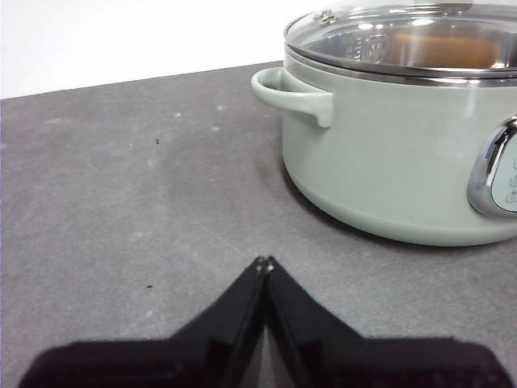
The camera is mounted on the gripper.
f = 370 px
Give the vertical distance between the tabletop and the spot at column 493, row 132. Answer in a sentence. Its height is 10.8 centimetres.
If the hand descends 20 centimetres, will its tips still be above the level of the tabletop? No
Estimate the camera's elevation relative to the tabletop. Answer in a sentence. It's 20.7 centimetres up.
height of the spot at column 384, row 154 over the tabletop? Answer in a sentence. Its height is 8.8 centimetres.
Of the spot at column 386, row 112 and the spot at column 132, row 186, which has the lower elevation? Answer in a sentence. It's the spot at column 132, row 186.
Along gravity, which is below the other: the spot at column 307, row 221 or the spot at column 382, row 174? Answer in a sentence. The spot at column 307, row 221 is lower.
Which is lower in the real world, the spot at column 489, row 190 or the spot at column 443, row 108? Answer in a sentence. The spot at column 489, row 190 is lower.
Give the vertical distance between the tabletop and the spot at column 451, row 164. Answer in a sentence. It's 8.7 centimetres up.
